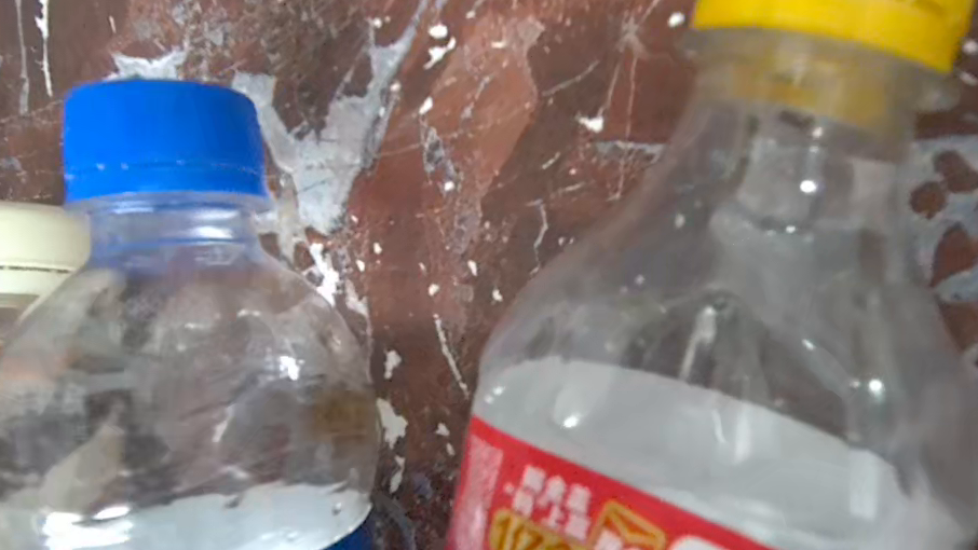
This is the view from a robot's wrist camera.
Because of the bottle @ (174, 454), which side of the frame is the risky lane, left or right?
left

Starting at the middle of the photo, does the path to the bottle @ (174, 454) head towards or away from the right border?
away from

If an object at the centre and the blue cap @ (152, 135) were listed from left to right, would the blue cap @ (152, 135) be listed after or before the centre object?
before

